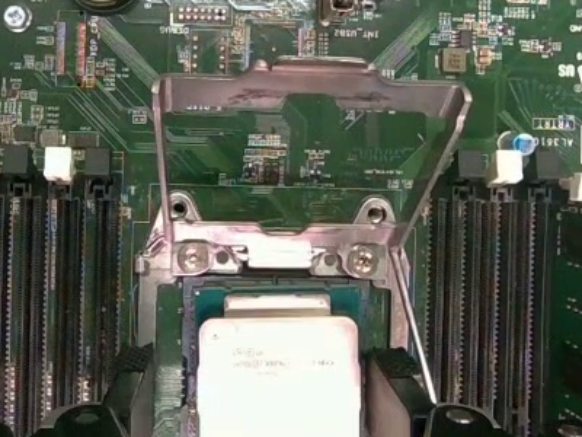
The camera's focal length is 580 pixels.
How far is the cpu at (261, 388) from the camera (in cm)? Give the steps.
Actual span ≈ 4.2 cm
Edge pixels: (195, 388), (361, 388)
Apparent span = 361 − 195 = 166 px
Distance = focal length × actual span / apparent span = 580 × 4.2 / 166 = 14.7 cm
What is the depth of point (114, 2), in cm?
15.9
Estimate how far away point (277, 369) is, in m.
0.15
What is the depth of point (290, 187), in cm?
16.4
